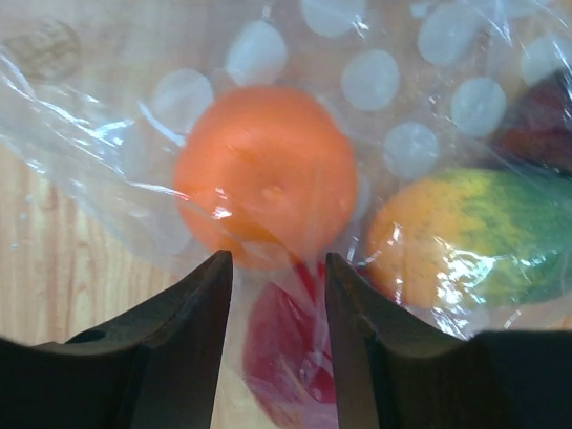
The actual distance between the surface at <118, 60> and the surface at <318, 301> is close to 6 in.
In camera coordinates, the surface at <86, 256> has a depth of 8 in.
The camera sees the surface at <484, 132> at a depth of 8 in.
The depth of the surface at <479, 24> is 8 in.
The surface at <461, 2> has a depth from the camera of 8 in.
Seen from the camera, the surface at <118, 60> lies at a depth of 8 in.
